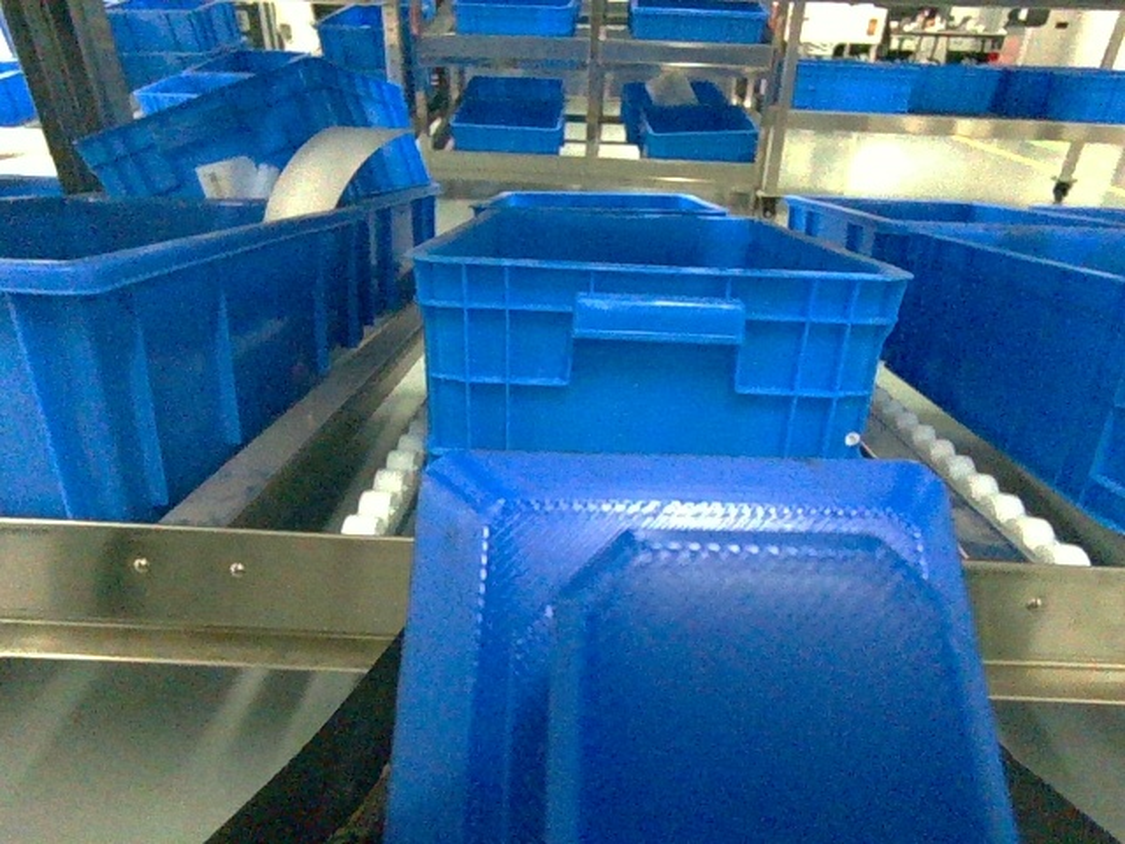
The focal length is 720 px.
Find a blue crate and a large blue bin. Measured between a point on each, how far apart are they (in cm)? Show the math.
Blue crate: at (584, 329), depth ≈ 43.1 cm
Large blue bin: at (169, 324), depth ≈ 43.6 cm
Difference across the image ≈ 25.5 cm
Depth difference = 43.6 - 43.1 = 0.5 cm
Straight-line distance = √(difference across the image² + depth difference²) = √(25.5² + 0.5²) = 25.5 cm
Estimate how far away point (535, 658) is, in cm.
7.0
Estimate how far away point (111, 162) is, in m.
0.823
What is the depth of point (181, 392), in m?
0.461
